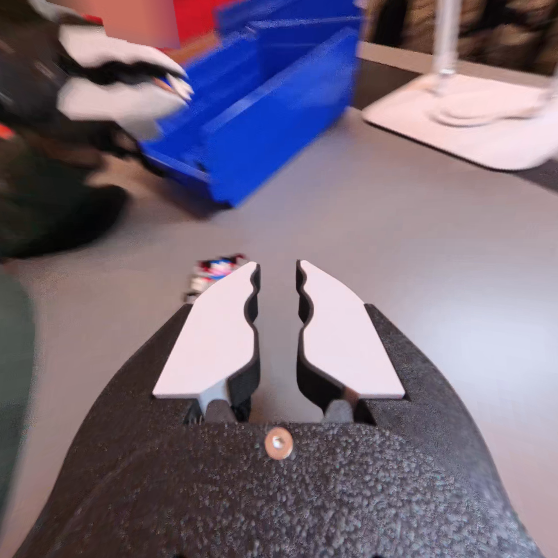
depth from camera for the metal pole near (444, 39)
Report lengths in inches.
11.8 inches.
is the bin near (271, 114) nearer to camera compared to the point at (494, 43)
Yes.
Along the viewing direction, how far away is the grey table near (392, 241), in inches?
9.1 inches.
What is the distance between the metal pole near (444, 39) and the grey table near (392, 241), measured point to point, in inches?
11.6 inches.
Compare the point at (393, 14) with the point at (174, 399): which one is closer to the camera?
The point at (174, 399).
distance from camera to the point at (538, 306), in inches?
6.9 inches.
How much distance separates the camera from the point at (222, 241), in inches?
11.0 inches.
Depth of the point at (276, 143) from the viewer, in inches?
11.7 inches.
